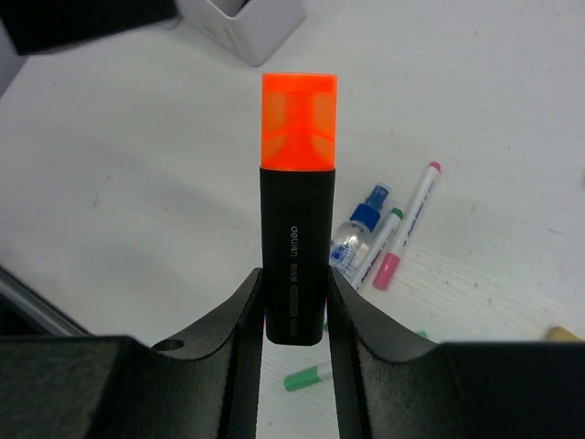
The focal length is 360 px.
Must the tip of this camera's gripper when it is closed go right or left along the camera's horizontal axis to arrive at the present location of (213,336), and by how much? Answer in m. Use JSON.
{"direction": "left", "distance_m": 0.018}

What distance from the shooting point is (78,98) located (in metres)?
0.473

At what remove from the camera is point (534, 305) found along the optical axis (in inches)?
10.78

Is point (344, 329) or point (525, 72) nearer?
point (344, 329)

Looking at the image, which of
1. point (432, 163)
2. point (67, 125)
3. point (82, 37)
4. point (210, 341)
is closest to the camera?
point (210, 341)

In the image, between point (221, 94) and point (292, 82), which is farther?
point (221, 94)

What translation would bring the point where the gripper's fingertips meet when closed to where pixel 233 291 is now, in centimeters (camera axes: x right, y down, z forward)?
(-6.1, 4.4, 19.0)

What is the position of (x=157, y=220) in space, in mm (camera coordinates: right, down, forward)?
(-152, -5, 383)

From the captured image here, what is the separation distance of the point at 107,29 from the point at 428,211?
26.5 cm

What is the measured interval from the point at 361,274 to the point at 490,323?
0.106m

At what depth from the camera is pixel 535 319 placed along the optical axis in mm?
271

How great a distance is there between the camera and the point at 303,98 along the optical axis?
113 millimetres

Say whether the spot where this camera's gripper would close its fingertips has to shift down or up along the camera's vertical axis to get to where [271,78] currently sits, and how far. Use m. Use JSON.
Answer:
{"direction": "up", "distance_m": 0.064}

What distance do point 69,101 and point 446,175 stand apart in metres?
0.480

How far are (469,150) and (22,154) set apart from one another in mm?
540

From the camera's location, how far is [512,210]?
298mm

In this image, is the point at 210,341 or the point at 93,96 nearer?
the point at 210,341

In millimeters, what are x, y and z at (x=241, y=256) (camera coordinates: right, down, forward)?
(-56, 30, 347)

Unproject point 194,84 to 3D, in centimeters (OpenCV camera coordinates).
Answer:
(-12.6, -16.8, 42.7)

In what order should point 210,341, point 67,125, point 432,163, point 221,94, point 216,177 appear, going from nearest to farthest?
point 210,341 → point 432,163 → point 216,177 → point 221,94 → point 67,125

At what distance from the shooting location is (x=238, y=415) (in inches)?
3.10

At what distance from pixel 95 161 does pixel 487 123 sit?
0.432 m

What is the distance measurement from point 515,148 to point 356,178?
14.1 cm

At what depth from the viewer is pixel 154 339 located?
34.4 centimetres

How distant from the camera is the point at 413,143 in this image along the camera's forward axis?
33.6 cm

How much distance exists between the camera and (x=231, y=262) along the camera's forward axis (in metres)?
0.348

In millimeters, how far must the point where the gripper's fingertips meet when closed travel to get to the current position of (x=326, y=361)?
179
